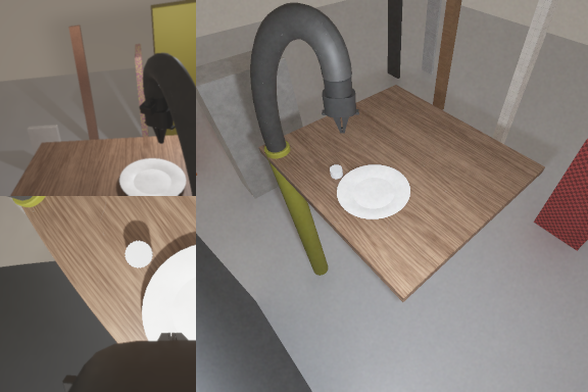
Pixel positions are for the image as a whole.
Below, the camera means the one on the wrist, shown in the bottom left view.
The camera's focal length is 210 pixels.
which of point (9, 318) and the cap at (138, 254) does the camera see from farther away point (9, 318)
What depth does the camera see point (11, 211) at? about 1479 mm
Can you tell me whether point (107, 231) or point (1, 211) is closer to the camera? point (107, 231)
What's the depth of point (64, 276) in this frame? about 1177 mm
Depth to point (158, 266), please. about 330 mm
